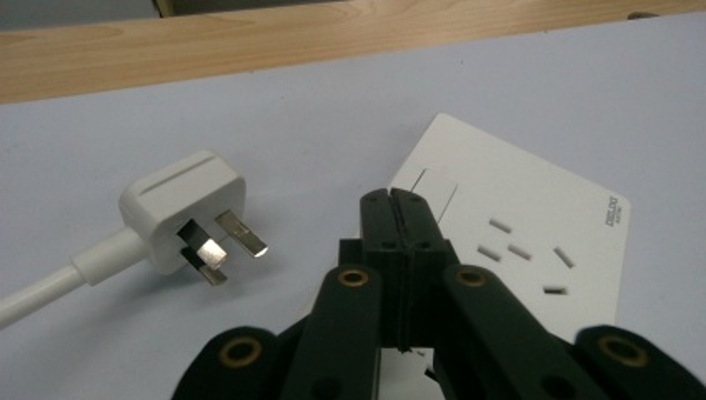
**Question:** Is it the surface at (252, 207) or the white three-pin plug at (182, 207) that's closer to the camera?
**Answer:** The white three-pin plug at (182, 207).

**Question:** Is it the surface at (305, 195) or the surface at (278, 74) that's closer to the camera?
**Answer:** The surface at (305, 195).

**Question:** Is it the surface at (70, 295) or the surface at (75, 277) that's closer to the camera?
**Answer:** The surface at (75, 277).

**Question:** Is it the surface at (520, 82) or the surface at (5, 294) that's closer to the camera?
**Answer:** The surface at (5, 294).

**Question:** I want to know how far the white three-pin plug at (182, 207) is from the surface at (5, 294).
**Answer:** Approx. 7.6 cm.

**Question:** What's the straight distance from the surface at (252, 207) over to the surface at (305, 195)?
**Answer:** Approx. 2.3 cm.

